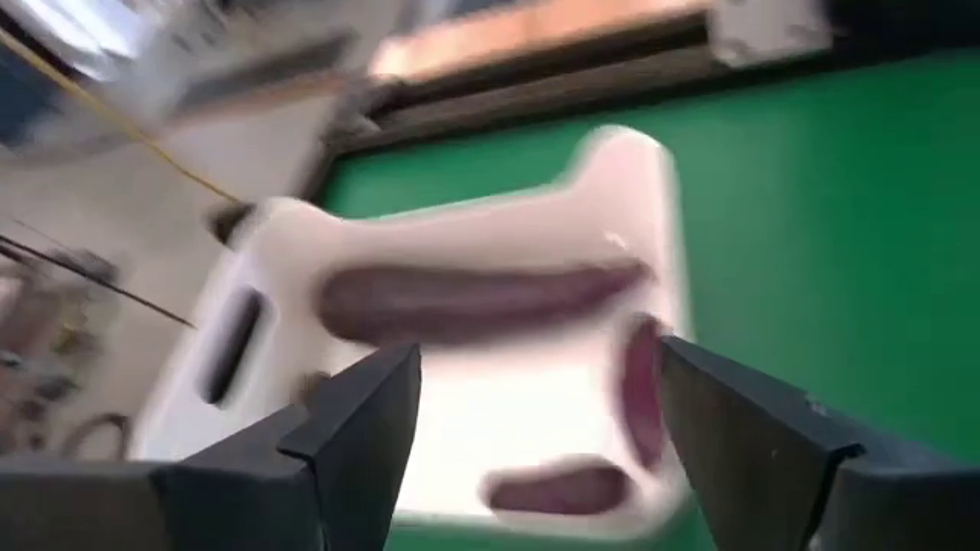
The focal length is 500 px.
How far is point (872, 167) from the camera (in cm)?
21.9
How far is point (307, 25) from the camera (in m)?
3.171
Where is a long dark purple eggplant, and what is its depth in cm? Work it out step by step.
Position in the image: (389, 305)
Endpoints: (483, 271), (484, 338)
Apparent size = √((484 - 483)² + (338 - 271)²) = 67 px
True size ≈ 3.1 cm
Distance = focal length × true size / apparent size = 500 × 3.1 / 67 = 23.1 cm
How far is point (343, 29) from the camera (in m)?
2.912
